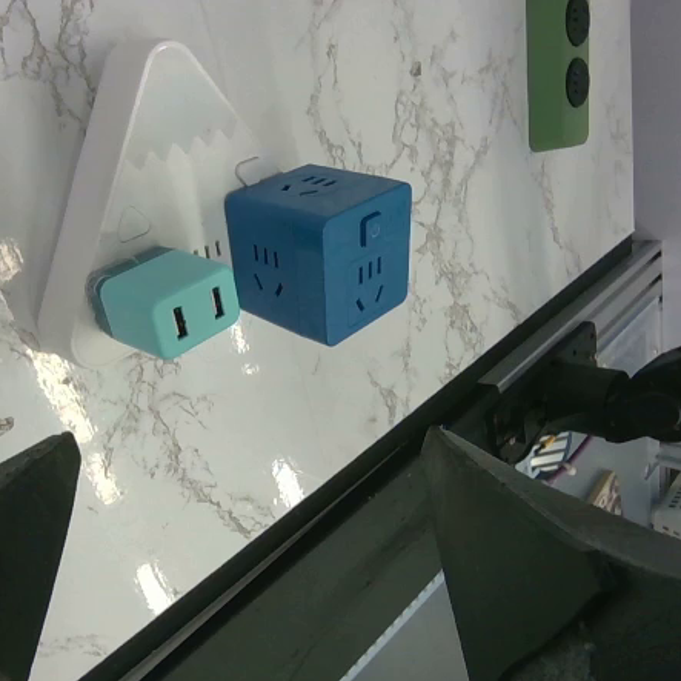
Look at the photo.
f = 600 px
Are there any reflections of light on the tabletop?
Yes, several bright glare spots
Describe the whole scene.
A glossy white surface with grey marbling holds a white triangular board, a teal adapter, a blue cube with socket holes and a green strip with round black sockets. Dark gripper fingers reach in from the lower edges of the photo. Beyond the table's dark edge are a metal rail, black equipment and some clutter in the background.
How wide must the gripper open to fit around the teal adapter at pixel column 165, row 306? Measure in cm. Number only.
5.7
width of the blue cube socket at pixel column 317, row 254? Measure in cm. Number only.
8.1
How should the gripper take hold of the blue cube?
By two opposite flat sides
